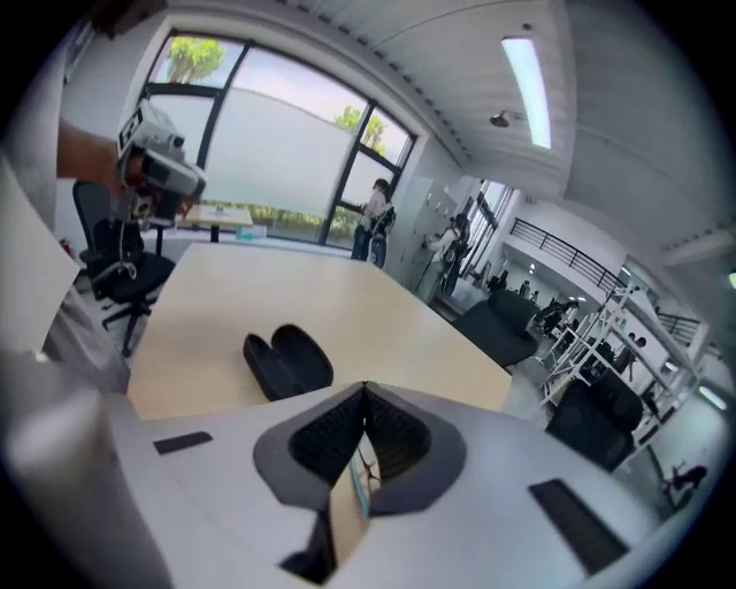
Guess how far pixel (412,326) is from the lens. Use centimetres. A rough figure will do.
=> 62cm
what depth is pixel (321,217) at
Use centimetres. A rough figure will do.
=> 235cm
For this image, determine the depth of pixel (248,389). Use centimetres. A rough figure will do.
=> 24cm
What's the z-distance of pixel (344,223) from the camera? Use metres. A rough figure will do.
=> 2.60m
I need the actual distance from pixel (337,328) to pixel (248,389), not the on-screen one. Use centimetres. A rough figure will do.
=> 27cm
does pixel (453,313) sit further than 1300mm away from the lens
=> yes
